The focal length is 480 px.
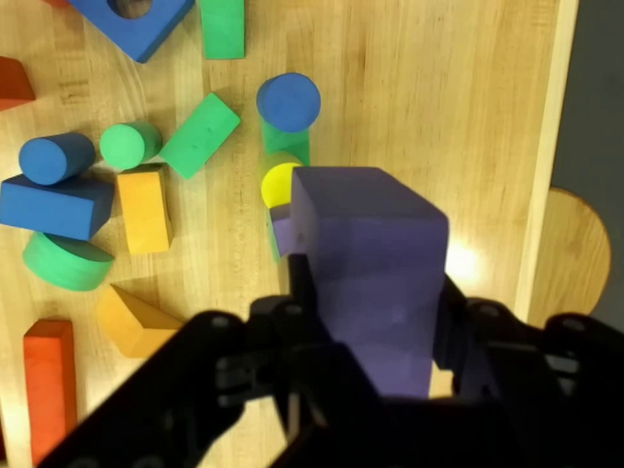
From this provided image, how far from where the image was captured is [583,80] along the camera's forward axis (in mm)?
1500

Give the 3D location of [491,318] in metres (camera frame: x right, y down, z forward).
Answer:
(0.046, 0.022, 0.126)

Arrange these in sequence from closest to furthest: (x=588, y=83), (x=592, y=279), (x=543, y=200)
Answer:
1. (x=543, y=200)
2. (x=592, y=279)
3. (x=588, y=83)

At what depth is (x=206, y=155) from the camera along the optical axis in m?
0.425

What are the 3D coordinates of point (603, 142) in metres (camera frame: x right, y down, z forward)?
(0.915, -0.288, 1.574)

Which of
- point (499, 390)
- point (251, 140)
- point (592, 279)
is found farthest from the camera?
point (592, 279)

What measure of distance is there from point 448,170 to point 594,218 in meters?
0.642

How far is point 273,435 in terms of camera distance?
0.560 meters

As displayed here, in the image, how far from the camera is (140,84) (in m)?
0.436

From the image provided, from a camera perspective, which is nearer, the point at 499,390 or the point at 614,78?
the point at 499,390

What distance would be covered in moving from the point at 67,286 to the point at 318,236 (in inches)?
15.43

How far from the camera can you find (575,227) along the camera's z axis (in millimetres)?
999

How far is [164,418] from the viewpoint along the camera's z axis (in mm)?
85

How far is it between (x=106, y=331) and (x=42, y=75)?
10.00 inches

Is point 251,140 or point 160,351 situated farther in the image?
point 251,140

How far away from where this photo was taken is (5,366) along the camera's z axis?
1.607 ft

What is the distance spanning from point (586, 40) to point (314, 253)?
1.654 meters

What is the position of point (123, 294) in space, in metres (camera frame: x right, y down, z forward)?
(-0.196, 0.063, 0.481)

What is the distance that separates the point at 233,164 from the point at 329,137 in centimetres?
10.0

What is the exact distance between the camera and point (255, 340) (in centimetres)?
11.8

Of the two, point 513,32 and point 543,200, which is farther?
point 543,200

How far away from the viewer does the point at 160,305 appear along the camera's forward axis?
19.58 inches

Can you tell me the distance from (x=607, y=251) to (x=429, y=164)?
749mm
